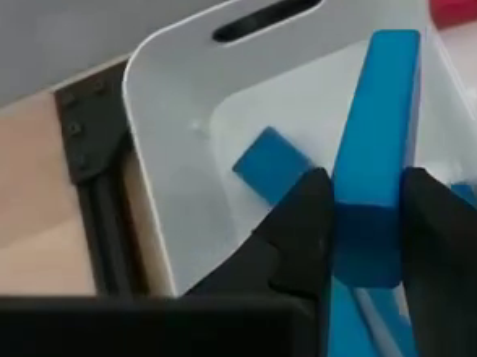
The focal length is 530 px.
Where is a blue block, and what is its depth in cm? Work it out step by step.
Location: (377, 148)
Edge pixels: (338, 154), (410, 162)
Apparent size = √((410 - 338)² + (162 - 154)²) = 72 px
Physical size ≈ 1.5 cm
Depth = focal length × physical size / apparent size = 530 × 1.5 / 72 = 11.0 cm
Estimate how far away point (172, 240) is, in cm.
21.4
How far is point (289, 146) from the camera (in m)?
0.26
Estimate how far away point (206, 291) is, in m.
0.06
